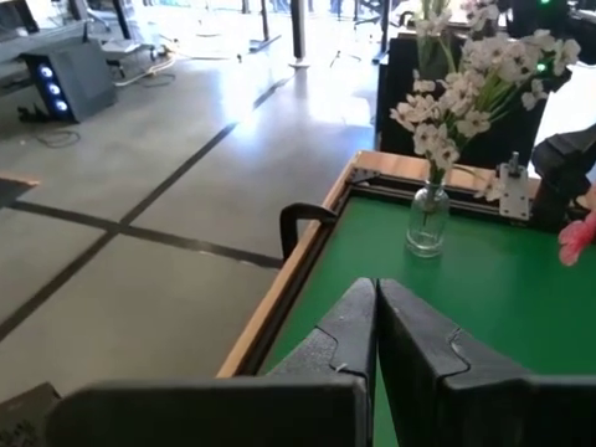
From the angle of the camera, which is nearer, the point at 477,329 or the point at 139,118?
the point at 477,329

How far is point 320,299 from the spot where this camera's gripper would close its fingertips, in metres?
0.49

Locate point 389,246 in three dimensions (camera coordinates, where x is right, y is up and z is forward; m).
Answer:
(0.155, -0.039, 0.671)

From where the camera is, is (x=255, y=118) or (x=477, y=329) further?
(x=255, y=118)

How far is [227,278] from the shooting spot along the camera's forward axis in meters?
1.81

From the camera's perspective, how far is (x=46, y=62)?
293.6 centimetres

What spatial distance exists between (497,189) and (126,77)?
153.06 inches

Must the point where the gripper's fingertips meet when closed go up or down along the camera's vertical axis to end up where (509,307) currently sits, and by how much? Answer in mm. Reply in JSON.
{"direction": "down", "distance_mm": 102}

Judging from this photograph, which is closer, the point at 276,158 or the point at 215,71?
the point at 276,158

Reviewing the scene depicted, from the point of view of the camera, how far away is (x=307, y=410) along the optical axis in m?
0.04

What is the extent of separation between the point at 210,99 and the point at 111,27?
210.1cm

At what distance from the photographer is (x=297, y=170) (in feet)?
8.29

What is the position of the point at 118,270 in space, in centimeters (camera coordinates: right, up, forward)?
(-80.8, -21.2, 190.0)

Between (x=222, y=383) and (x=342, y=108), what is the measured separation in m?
3.35

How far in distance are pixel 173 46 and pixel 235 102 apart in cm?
176.1

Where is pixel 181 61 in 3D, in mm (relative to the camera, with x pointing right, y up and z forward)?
(-1179, 1662, 4254)

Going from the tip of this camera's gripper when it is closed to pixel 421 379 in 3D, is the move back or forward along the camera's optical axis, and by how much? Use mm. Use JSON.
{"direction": "back", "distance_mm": 44}

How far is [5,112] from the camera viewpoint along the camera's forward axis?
3329 millimetres

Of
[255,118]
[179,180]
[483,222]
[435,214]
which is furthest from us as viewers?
[255,118]

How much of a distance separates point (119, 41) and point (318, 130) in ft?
8.71

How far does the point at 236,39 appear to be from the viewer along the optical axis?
4.73 meters

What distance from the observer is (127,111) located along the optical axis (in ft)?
10.94

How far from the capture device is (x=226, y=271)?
184.9cm

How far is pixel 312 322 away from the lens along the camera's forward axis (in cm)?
56.0

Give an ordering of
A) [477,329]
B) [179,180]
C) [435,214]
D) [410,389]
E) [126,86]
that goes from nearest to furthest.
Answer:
1. [410,389]
2. [477,329]
3. [435,214]
4. [179,180]
5. [126,86]

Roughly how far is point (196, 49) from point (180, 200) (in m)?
2.88

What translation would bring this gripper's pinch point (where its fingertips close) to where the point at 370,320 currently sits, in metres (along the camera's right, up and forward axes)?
(-0.007, 0.001, -0.032)
